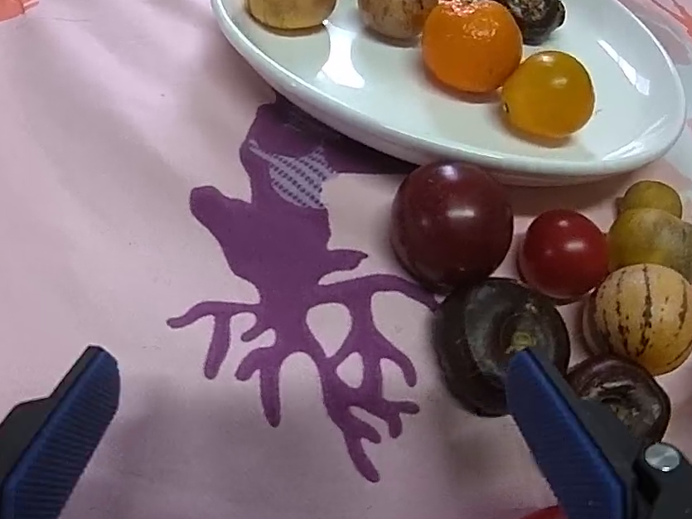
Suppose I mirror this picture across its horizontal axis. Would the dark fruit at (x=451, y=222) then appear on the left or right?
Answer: Right
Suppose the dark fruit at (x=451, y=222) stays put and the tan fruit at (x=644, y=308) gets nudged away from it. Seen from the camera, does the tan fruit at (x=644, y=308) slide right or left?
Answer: Right
